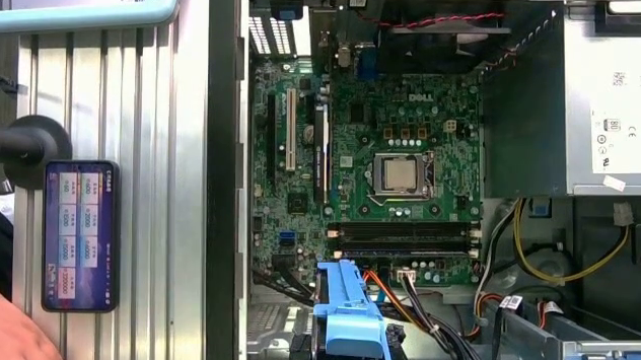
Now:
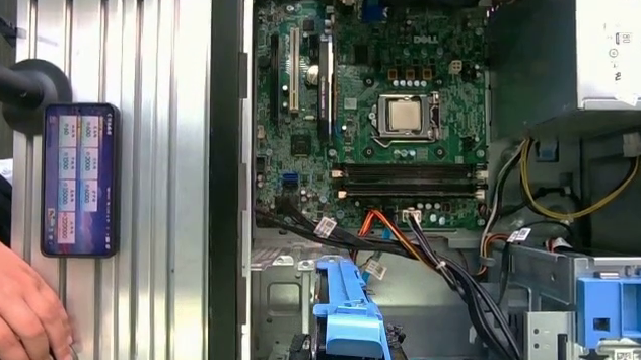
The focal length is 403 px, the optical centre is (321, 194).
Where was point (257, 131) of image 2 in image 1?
[254, 189]
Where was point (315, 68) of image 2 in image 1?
[311, 128]
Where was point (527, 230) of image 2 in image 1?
[519, 298]
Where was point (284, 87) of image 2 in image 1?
[281, 147]
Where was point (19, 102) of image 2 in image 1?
[20, 161]
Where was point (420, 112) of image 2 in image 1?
[415, 170]
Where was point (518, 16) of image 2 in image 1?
[511, 83]
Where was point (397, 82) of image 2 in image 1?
[392, 141]
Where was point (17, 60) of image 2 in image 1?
[18, 116]
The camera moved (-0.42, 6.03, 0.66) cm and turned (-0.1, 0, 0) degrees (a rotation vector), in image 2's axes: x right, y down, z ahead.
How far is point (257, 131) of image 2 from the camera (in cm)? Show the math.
Same point in image 1: (254, 189)
Lens distortion: small
Corrected for the turn = (254, 189) rotated by (0.1, 0, 0) degrees = (254, 188)
Parallax in y = 188 − 131 = 57 px
Pixels from centre = 188 − 194 = -6 px
Depth = (focal length × move down − pixels from centre × move ahead) / parallax = (403 × 6.03 − (-6) × 0.66) / 57 = (2430.09 − (-3.96)) / 57 = 2434.05 / 57 = 42.7 cm
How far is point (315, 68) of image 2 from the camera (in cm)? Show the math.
Same point in image 1: (311, 128)
Lens distortion: small
Corrected for the turn = (311, 128) rotated by (0.1, 0, 0) degrees = (311, 127)
Parallax in y = 127 − 68 = 59 px
Pixels from centre = 127 − 194 = -67 px
Depth = (focal length × move down − pixels from centre × move ahead) / parallax = (403 × 6.03 − (-67) × 0.66) / 59 = (2430.09 − (-44.22)) / 59 = 2474.31 / 59 = 41.9 cm
